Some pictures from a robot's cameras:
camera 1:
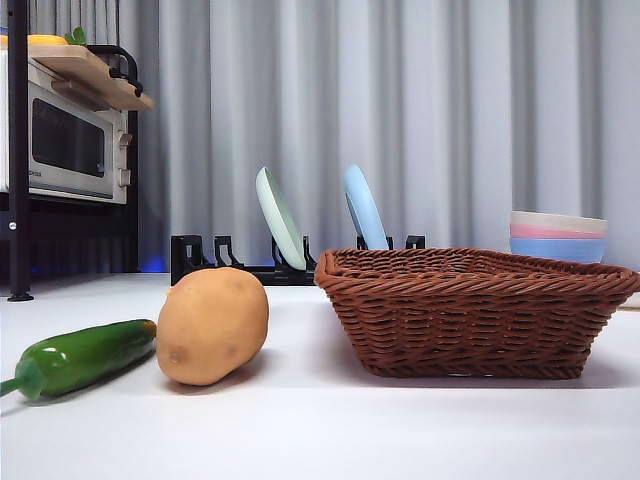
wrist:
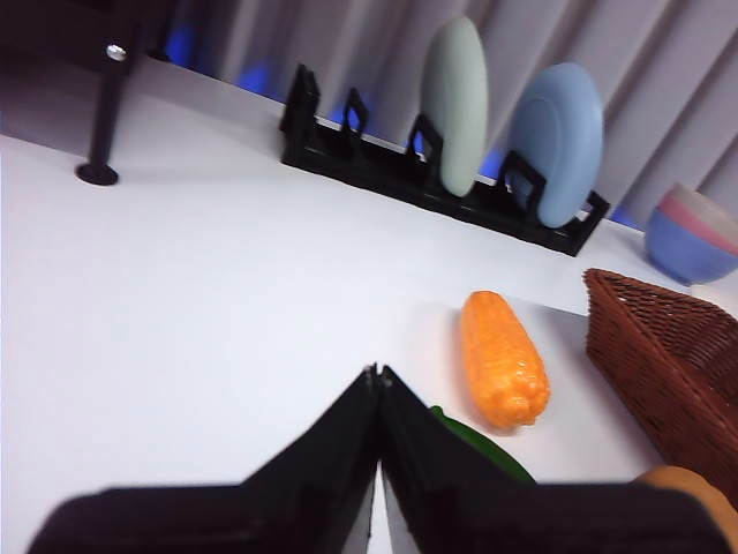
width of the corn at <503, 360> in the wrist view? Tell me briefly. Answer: 4.8 cm, roughly.
